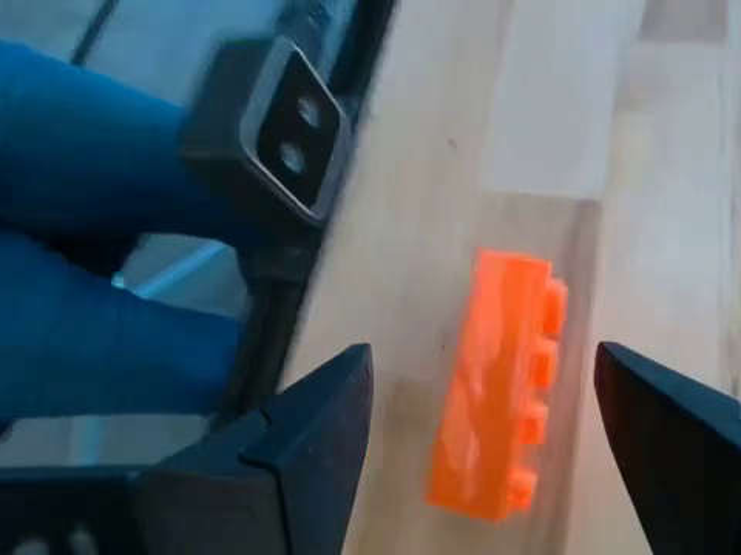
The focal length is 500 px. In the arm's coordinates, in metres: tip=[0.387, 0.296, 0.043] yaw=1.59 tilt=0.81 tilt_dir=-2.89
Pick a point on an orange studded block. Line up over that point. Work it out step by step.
Orange studded block: at (497, 384)
Spot straight below the gripper: (497, 378)
Error right in the picture ≈ 0.000 m
Error up in the picture ≈ -0.001 m
Picture right, in the arm's axes = (cos(yaw), sin(yaw)) = (cos(1.59), sin(1.59)) = (-0.019, 1.000)
Picture up, in the arm's axes = (-sin(yaw), cos(yaw)) = (-1.000, -0.019)
Move = error right · picture right + error up · picture up = 0.000 · (-0.019, 1.000) + (-0.001) · (-1.000, -0.019) = (0.001, 0.000) m
New position = tip + move = (0.387, 0.296) + (0.001, 0.000) = (0.388, 0.296) m
Distance to move = √(0.001² + 0.000²) = 0.001 m
Lined up already (within 0.02 m)? 0.001 < 0.02, so yes
